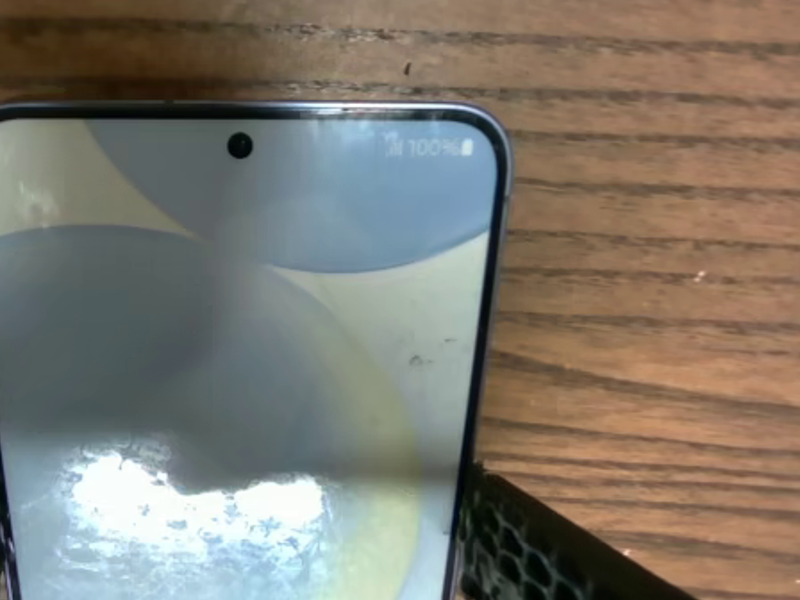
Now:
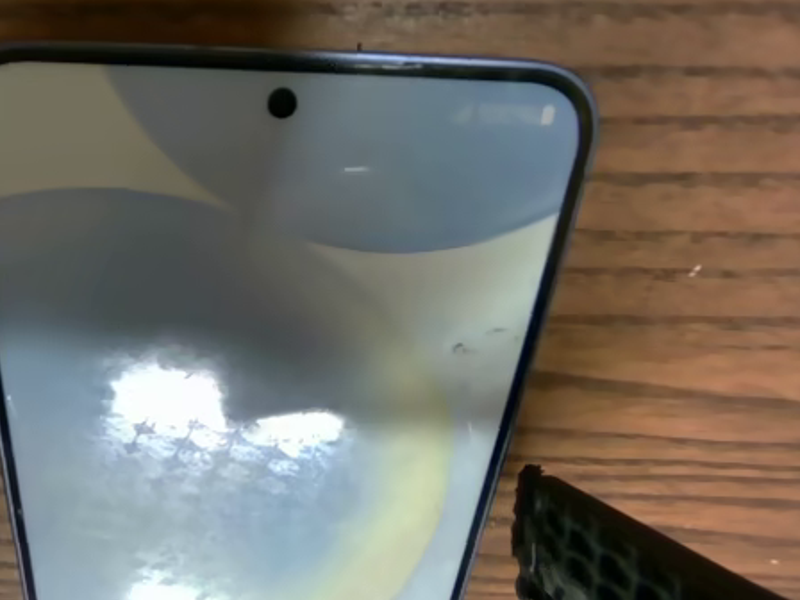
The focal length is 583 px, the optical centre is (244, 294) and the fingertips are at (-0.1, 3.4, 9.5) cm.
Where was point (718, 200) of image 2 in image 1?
[714, 212]
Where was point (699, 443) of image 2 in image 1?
[716, 449]
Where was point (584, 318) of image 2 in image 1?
[606, 319]
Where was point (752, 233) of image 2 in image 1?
[747, 242]
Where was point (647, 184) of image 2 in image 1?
[652, 195]
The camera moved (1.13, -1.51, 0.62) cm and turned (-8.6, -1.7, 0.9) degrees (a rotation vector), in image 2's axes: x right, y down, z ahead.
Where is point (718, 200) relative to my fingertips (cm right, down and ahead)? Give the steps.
Match in image 1: (714, 212)
Lens distortion: small
Corrected for the turn = (714, 212) rotated by (8.6, 1.7, -0.9) degrees = (758, 109)
Disparity in y = 109 - 200 = -91 px
Pixels from centre = 109 - 294 = -185 px
Depth = (focal length * move down - pixels from centre * move ahead) / disparity = (583 * (-1.51) - (-185) * 0.62) / (-91) = (-880.33 - (-114.7)) / (-91) = -765.63 / (-91) = 8.4 cm
Right of the camera = (x - centre x) * depth / focal length = (718 - 244) * 8.4 / 583 = 6.8 cm
Down from the camera = (y - centre y) * depth / focal length = (200 - 294) * 8.4 / 583 = -1.4 cm
From the fingertips = (right, down, depth) - fingertips = (6.8, -1.4, 8.4) - (-0.1, 3.4, 9.5) = (6.9, -4.8, -1.1) cm
Is that point where the fingertips would close? no
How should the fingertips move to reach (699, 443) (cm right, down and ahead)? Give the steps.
Match in image 1: (716, 449)
Lens distortion: small
Corrected for the turn = (716, 449) rotated by (8.6, 1.7, -0.9) degrees = (734, 353)
Disparity in y = 353 - 443 = -90 px
Pixels from centre = 353 - 294 = 59 px
Depth = (focal length * move down - pixels from centre * move ahead) / disparity = (583 * (-1.51) - 59 * 0.62) / (-90) = (-880.33 - 36.58) / (-90) = -916.91 / (-90) = 10.2 cm
Right of the camera ≈ 8.1 cm
Down from the camera ≈ 2.7 cm
From the fingertips = (right, down, depth) - fingertips = (8.1, 2.7, 10.2) - (-0.1, 3.4, 9.5) = (8.2, -0.7, 0.7) cm
Is that point where the fingertips would close? no
